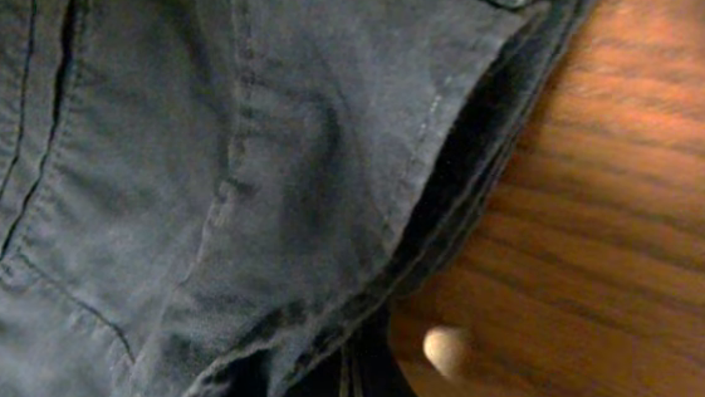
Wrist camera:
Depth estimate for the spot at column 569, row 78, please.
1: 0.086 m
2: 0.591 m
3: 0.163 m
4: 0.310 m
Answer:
1
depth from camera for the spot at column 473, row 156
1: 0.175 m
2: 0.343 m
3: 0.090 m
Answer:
3
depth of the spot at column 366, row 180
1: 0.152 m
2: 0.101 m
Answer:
2
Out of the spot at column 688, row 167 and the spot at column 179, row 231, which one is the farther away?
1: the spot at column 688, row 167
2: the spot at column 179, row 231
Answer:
2
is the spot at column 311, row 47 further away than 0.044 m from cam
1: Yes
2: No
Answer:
1
